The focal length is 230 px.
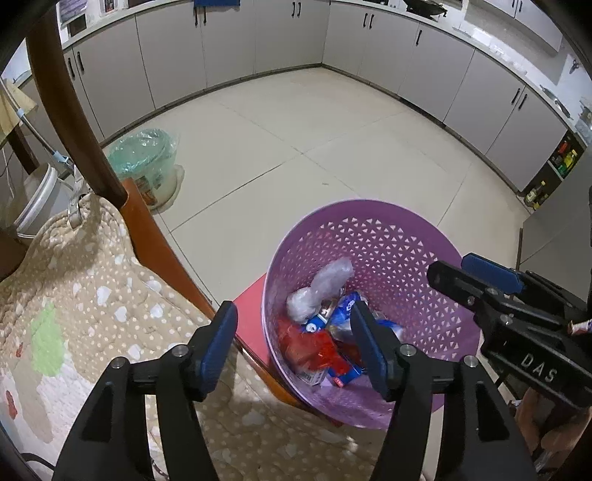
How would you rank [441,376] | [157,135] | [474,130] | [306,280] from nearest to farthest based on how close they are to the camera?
1. [441,376]
2. [306,280]
3. [157,135]
4. [474,130]

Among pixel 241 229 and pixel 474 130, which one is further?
pixel 474 130

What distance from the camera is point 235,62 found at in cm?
113.8

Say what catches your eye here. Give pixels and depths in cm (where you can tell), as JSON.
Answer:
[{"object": "red stool", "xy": [252, 307]}, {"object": "clear plastic bag", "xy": [326, 281]}, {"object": "purple perforated basket", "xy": [370, 207], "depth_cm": 22.9}, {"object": "red snack bag", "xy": [315, 348], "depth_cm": 28.0}, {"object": "dotted beige cushion", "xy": [74, 296]}]

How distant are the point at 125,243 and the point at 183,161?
2.790ft

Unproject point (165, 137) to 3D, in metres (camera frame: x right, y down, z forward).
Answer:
(-0.437, -0.369, 0.616)

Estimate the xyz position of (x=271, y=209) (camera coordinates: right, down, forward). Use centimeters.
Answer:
(-7.7, -12.2, 73.9)

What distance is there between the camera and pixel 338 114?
1.12 metres

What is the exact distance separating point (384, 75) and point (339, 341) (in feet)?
6.21

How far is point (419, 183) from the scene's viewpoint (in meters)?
0.89

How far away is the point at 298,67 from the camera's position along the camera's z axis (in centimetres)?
150.7

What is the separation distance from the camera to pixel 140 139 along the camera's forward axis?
625mm

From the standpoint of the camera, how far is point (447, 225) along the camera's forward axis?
776 millimetres

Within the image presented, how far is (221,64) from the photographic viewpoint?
1079 millimetres

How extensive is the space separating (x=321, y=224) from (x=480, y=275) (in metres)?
0.16

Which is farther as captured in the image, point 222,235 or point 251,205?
point 251,205

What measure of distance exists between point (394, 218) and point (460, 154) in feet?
4.65

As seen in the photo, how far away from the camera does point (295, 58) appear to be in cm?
140.6
